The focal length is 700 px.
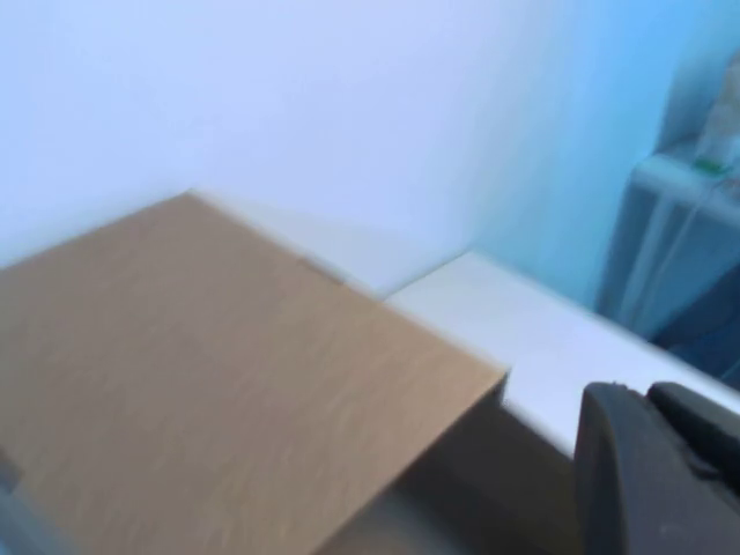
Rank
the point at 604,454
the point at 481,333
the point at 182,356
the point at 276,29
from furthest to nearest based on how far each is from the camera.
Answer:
the point at 481,333 → the point at 276,29 → the point at 182,356 → the point at 604,454

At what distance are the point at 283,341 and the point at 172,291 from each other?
8.6 cm

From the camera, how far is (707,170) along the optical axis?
130.1 cm

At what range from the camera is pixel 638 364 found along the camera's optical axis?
33.81 inches

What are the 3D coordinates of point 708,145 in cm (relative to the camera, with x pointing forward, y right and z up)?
(127.8, 60.4, 25.1)

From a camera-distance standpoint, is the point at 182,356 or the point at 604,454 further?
the point at 182,356

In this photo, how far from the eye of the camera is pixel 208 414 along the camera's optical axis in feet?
1.21

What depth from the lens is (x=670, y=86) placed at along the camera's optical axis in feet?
3.97

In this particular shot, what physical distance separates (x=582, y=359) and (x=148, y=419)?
0.62 metres

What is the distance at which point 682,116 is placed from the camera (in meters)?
1.33

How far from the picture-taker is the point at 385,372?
0.40m

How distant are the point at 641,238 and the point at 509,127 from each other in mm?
723

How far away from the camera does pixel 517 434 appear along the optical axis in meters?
0.50

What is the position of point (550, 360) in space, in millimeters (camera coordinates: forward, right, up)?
(858, 217, -93)

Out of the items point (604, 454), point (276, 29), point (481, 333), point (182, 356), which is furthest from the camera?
point (481, 333)

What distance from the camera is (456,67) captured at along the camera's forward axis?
29.66 inches

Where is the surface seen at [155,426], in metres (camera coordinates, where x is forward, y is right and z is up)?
(0.360, -0.110, -0.072)

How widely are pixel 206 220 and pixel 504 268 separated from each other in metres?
0.57

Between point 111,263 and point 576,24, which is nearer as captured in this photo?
point 111,263

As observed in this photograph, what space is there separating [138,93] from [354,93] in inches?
8.82

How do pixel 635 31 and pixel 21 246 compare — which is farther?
pixel 635 31

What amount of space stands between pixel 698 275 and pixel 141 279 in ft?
5.53

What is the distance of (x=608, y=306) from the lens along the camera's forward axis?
62.24 inches
